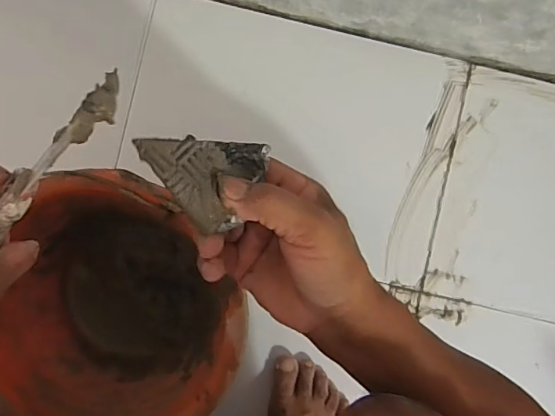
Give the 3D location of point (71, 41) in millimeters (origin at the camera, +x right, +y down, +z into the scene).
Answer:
(-256, -207, 571)

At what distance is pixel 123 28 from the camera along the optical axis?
56.9 centimetres

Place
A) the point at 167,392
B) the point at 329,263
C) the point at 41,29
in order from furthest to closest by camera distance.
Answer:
the point at 41,29 → the point at 167,392 → the point at 329,263

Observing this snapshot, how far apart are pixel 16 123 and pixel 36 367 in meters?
0.298

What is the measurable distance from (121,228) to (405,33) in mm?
405

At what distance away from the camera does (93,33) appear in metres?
0.571

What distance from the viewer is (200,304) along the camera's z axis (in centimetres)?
54.6

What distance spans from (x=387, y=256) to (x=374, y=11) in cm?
28.9

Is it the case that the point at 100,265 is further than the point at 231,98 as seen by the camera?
No

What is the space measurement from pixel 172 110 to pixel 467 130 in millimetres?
370

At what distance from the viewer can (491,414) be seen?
33.6cm

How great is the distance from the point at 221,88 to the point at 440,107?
278 millimetres

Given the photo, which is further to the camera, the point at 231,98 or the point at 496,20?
the point at 231,98

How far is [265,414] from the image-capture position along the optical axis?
22.17 inches

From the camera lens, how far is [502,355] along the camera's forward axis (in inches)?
24.04

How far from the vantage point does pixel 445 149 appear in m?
0.603

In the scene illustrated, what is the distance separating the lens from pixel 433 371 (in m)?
0.325

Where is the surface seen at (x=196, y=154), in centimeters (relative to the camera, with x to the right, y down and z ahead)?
(-4.7, -3.1, 27.4)

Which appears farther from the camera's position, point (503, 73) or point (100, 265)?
point (503, 73)

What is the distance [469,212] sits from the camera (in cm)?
60.3

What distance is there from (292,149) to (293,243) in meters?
0.351

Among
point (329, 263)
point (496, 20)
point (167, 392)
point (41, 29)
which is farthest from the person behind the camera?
point (41, 29)

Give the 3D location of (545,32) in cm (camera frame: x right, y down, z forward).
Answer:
(28.1, -18.5, 51.3)
